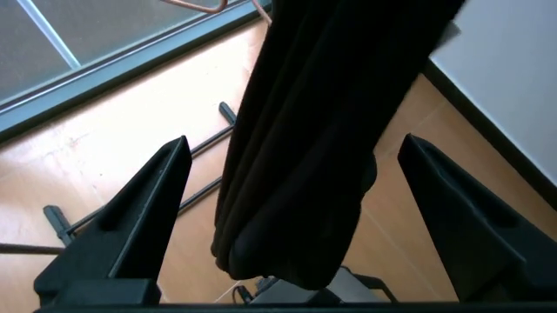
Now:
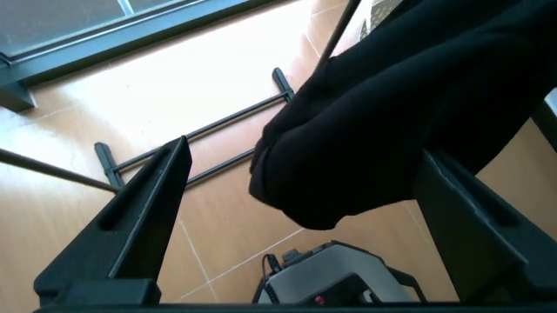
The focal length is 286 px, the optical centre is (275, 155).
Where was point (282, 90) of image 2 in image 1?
[231, 123]
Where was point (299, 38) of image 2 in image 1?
[240, 71]
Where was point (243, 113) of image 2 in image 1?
[198, 149]
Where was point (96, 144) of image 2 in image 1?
[45, 208]
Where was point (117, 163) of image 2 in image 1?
[71, 224]
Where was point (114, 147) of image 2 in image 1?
[65, 207]
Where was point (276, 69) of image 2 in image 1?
[221, 104]
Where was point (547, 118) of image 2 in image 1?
[471, 110]
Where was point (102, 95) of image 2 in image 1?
[47, 155]
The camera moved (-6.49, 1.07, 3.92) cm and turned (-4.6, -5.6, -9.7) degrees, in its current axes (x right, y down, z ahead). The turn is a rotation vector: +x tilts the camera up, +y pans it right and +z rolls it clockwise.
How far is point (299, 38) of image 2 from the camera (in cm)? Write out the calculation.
Match in image 1: (240, 71)
Lens distortion: small
Without the rotation = (240, 71) rotated by (4.6, 5.6, 9.7) degrees = (284, 43)
Parallax in x = 284 - 299 = -15 px
Pixels from centre = 284 - 275 = 9 px
Depth = (focal length * move right - pixels from centre * move ahead) / parallax = (286 * (-6.49) - 9 * 3.92) / (-15) = (-1856.14 - 35.28) / (-15) = -1891.42 / (-15) = 126.1 cm
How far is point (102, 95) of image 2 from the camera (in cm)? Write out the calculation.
Match in image 1: (47, 155)
Lens distortion: small
Without the rotation = (47, 155) rotated by (4.6, 5.6, 9.7) degrees = (93, 99)
Parallax in x = 93 - 102 = -9 px, too small to triangulate
Estimated depth ~ 107.8 cm
